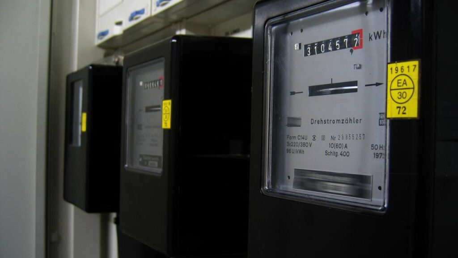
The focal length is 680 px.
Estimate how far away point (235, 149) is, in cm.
69.4
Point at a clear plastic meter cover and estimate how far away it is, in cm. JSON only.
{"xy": [145, 117], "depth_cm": 75.4}
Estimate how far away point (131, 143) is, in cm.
77.2
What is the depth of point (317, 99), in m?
0.56
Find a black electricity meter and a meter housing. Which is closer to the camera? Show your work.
Black electricity meter: pixel (94, 139), depth ~ 89.7 cm
Meter housing: pixel (189, 146), depth ~ 67.4 cm
Depths: 67.4 < 89.7
Answer: meter housing
